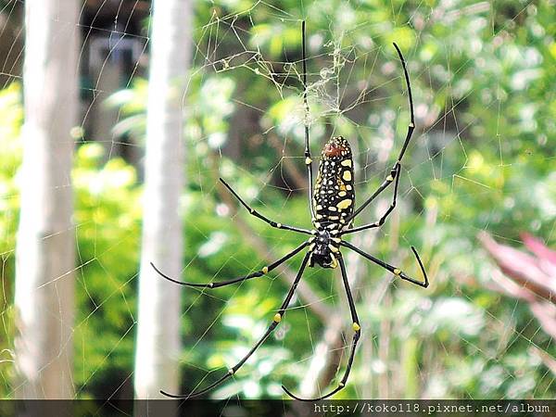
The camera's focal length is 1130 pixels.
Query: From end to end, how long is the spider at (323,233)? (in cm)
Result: 15.0 cm
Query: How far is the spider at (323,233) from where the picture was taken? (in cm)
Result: 43.8 cm
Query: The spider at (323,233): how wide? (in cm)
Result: 8.7 cm
